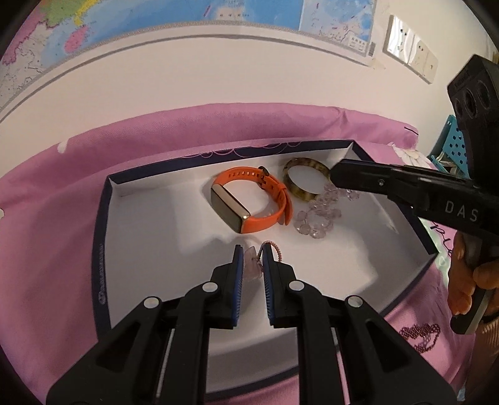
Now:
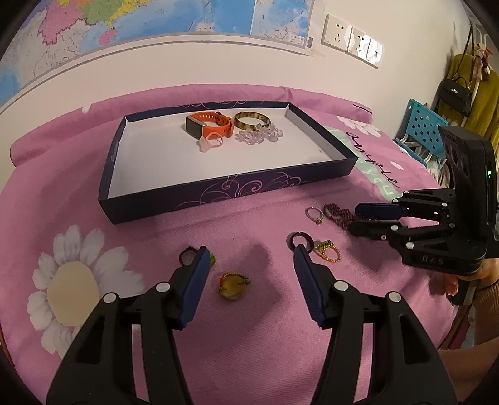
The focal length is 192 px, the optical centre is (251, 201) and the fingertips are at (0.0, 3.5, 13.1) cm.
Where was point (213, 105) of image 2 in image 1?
[252, 151]
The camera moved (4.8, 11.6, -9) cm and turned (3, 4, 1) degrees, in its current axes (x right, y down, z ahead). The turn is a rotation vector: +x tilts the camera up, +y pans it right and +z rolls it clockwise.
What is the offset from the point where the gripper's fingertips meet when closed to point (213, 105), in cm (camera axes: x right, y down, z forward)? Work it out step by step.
Match in image 1: (252, 151)
Lens distortion: too large to triangulate
Estimated depth ≈ 28.0 cm
Right of the camera ≈ -6.1 cm
Down from the camera ≈ -15.6 cm
Offset = (right, down, depth) − fingertips = (-6.1, -15.6, 28.0) − (0.0, 3.5, 13.1) = (-6.1, -19.1, 14.9) cm
If I closed now, would that point be between the fingertips? no
